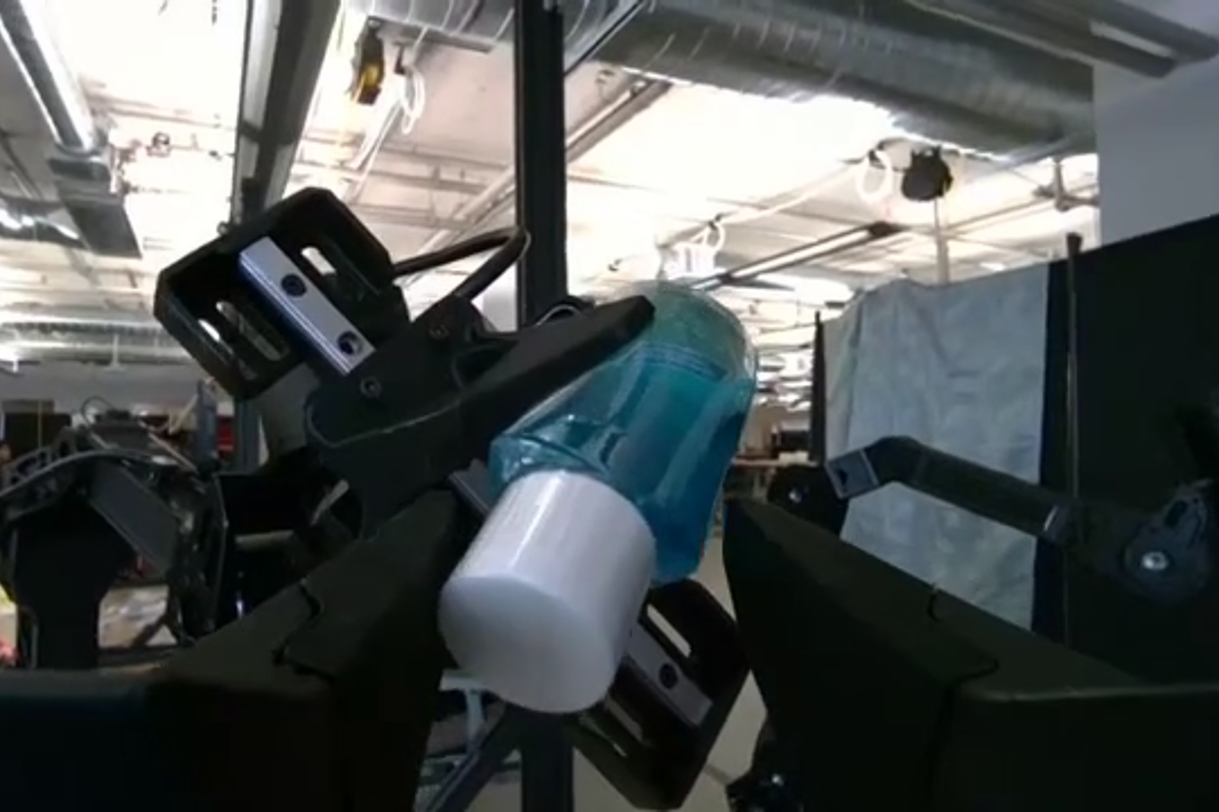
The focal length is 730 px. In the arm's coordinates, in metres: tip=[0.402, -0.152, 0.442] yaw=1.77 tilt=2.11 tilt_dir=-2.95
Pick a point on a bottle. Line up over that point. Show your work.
Bottle: pixel (603, 531)
Where the gripper would land: (596, 539)
Gap right in the image ~ 0.000 m
Gap up in the image ~ -0.016 m
Image right, in the arm's axes = (cos(yaw), sin(yaw)) = (cos(1.77), sin(1.77)) = (-0.198, 0.980)
Image up, in the arm's axes = (-sin(yaw), cos(yaw)) = (-0.980, -0.198)
Move = gap right * image right + gap up * image up = 0.000 * (-0.198, 0.980) + (-0.016) * (-0.980, -0.198) = (0.016, 0.003) m
Goal = tip + move = (0.402, -0.152) + (0.016, 0.003) = (0.418, -0.149) m
Length of the move = sqrt(0.016**2 + 0.003**2) = 0.016 m
Already lined up (within 0.02 m)? 0.016 < 0.02, so yes
